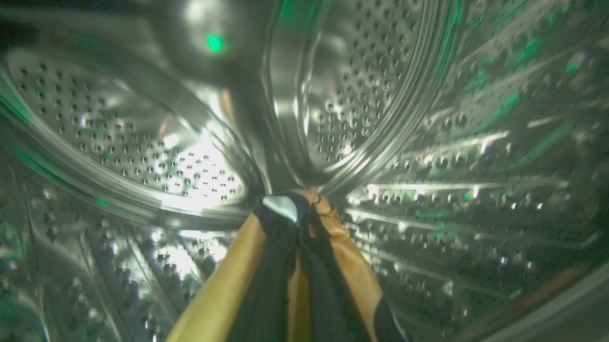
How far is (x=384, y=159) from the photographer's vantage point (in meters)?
0.271
